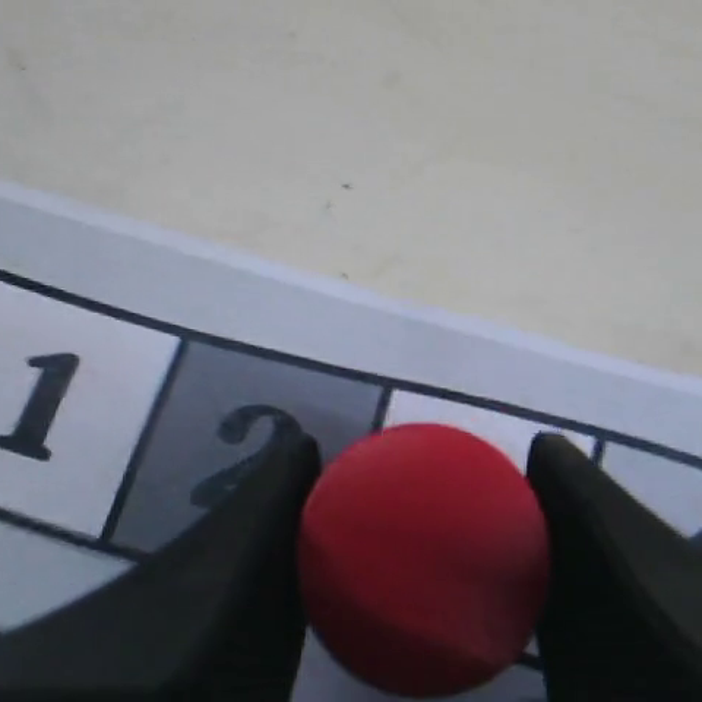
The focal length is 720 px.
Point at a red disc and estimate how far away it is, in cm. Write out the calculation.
Location: (424, 549)
Edge pixels: (299, 560), (547, 560)
Size in pixels = 547 − 299 = 248 px
True size ≈ 3.3 cm
Depth = focal length × true size / size in pixels = 720 × 3.3 / 248 = 9.6 cm
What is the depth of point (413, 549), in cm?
9.4
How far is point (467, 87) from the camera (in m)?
0.174
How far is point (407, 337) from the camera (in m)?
0.157
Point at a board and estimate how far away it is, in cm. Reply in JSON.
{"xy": [123, 361], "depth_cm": 15.5}
